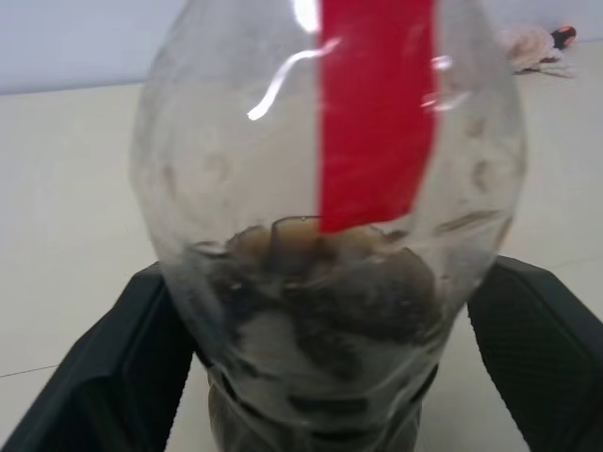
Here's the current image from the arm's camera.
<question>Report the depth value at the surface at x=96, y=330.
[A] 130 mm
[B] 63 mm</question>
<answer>[B] 63 mm</answer>
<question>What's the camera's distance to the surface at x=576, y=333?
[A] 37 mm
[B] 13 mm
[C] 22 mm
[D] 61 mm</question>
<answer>[D] 61 mm</answer>
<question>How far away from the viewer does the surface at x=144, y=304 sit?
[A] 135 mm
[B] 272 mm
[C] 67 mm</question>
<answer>[C] 67 mm</answer>
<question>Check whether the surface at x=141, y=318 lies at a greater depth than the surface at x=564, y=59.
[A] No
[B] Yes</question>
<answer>[A] No</answer>
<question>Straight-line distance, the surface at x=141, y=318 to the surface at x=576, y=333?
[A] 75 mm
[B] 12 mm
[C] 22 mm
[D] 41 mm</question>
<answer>[A] 75 mm</answer>
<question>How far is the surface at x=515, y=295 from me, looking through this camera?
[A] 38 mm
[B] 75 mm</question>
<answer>[B] 75 mm</answer>
